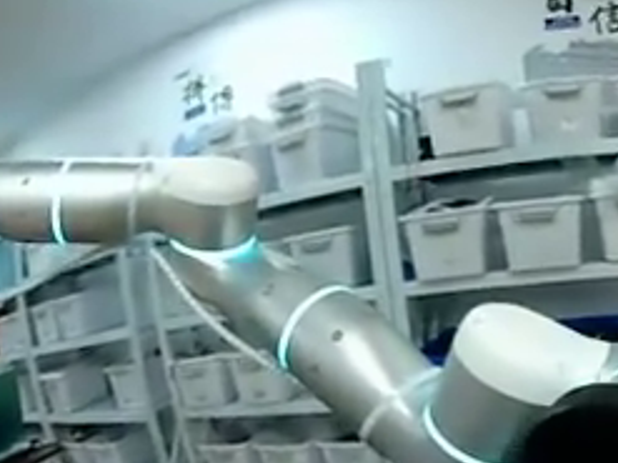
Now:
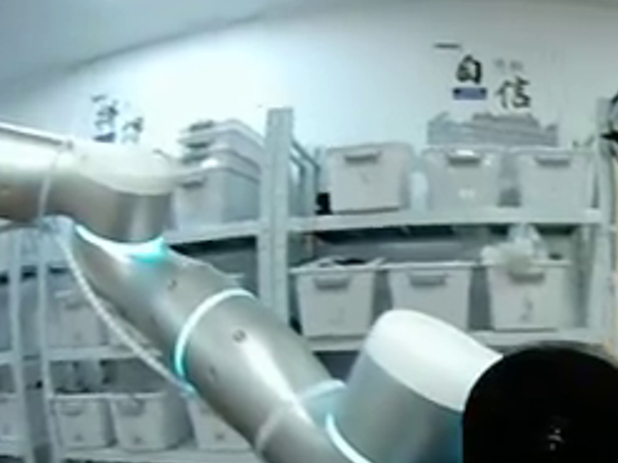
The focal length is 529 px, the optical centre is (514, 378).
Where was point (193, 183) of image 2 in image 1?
[292, 144]
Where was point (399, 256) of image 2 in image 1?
[508, 193]
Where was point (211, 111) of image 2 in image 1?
[299, 73]
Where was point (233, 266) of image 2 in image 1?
[343, 218]
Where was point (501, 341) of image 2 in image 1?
[615, 271]
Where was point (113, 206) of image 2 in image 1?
[201, 218]
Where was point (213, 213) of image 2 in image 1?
[315, 171]
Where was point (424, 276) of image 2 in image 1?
[533, 213]
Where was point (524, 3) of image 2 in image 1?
out of view
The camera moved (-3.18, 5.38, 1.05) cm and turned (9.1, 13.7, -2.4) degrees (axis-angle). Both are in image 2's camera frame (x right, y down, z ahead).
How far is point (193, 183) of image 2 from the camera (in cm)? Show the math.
Match in image 1: (292, 144)
Lens distortion: too large to triangulate
Depth by eye ≈ 153.9 cm
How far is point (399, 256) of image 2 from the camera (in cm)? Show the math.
Match in image 1: (508, 193)
Lens distortion: too large to triangulate
Depth by eye ≈ 210.3 cm
